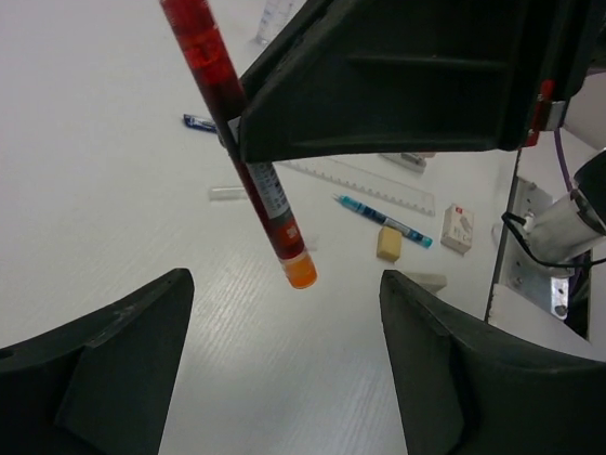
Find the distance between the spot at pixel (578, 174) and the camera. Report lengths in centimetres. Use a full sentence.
The camera sees the spot at pixel (578, 174) at a depth of 44.6 centimetres.

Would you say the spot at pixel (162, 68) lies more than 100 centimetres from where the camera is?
No

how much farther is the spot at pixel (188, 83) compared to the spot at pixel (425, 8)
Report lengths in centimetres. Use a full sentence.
The additional distance from the camera to the spot at pixel (188, 83), beyond the spot at pixel (425, 8), is 36.5 centimetres.

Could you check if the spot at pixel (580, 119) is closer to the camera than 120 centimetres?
Yes

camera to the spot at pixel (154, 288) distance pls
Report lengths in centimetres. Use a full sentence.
From where the picture was taken, the spot at pixel (154, 288) is about 12.2 centimetres away.

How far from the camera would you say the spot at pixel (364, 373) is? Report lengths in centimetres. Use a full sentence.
The z-distance from the camera to the spot at pixel (364, 373) is 36.3 centimetres.

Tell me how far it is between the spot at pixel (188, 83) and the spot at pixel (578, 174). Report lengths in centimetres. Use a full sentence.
distance from the spot at pixel (188, 83) to the spot at pixel (578, 174) is roughly 43.6 centimetres

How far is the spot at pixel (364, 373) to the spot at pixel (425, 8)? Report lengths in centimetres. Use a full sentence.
distance from the spot at pixel (364, 373) to the spot at pixel (425, 8) is roughly 31.1 centimetres

